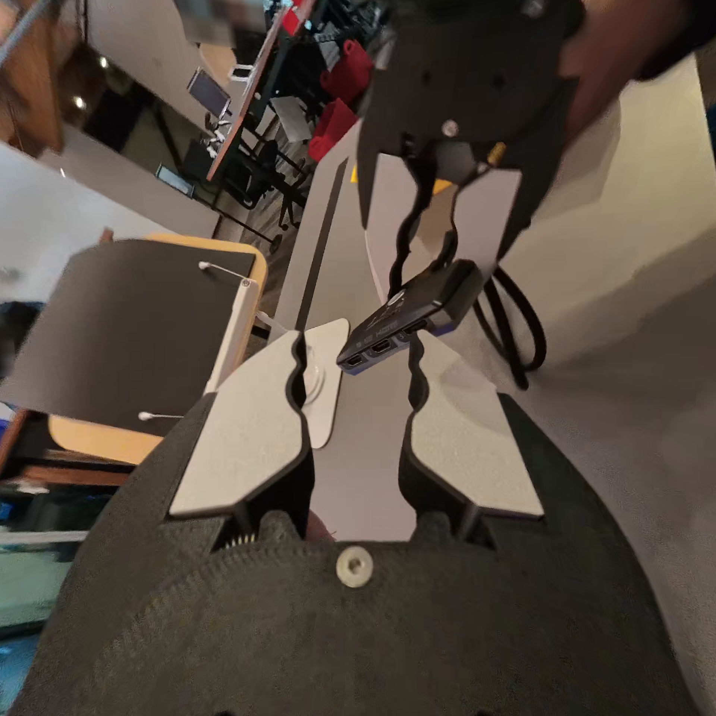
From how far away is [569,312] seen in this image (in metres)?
0.265

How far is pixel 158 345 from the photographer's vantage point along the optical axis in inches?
16.89

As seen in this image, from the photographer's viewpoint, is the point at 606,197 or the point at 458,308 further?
the point at 606,197

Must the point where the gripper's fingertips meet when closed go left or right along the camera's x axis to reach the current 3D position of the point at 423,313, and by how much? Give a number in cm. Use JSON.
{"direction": "right", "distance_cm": 3.0}

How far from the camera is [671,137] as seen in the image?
0.250m

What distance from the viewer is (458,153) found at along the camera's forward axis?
156mm

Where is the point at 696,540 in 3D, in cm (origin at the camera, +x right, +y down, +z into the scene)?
(19.7, 10.7, 17.5)

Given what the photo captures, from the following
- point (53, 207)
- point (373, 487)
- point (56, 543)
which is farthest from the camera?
point (56, 543)

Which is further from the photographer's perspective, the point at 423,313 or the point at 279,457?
the point at 423,313

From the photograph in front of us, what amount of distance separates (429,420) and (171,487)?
6.3cm

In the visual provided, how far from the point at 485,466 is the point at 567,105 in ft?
0.478

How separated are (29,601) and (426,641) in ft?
23.791

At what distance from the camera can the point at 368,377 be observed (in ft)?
1.440

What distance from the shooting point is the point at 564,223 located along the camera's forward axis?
11.57 inches

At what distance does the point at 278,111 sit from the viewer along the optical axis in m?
3.119

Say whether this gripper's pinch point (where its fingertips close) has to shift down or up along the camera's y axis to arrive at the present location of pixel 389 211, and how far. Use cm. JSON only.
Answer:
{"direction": "up", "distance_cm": 7.3}

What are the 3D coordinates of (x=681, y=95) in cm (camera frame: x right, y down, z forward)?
(27.4, -22.2, 25.4)

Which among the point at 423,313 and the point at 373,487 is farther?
the point at 373,487

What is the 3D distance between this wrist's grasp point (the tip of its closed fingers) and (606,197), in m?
0.293

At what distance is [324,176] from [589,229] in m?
0.770

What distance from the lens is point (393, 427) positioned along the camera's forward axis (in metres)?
0.375

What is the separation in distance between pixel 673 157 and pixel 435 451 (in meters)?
0.348

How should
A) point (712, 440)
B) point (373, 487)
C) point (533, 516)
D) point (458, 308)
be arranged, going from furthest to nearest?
point (373, 487)
point (712, 440)
point (458, 308)
point (533, 516)

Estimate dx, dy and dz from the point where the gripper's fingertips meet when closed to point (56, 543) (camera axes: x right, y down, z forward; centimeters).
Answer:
(-458.8, 284.3, 443.4)

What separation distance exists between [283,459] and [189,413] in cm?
3.3

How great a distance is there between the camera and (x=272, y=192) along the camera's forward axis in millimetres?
4434

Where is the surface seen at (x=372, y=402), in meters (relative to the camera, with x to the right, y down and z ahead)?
(0.020, 0.062, 0.416)
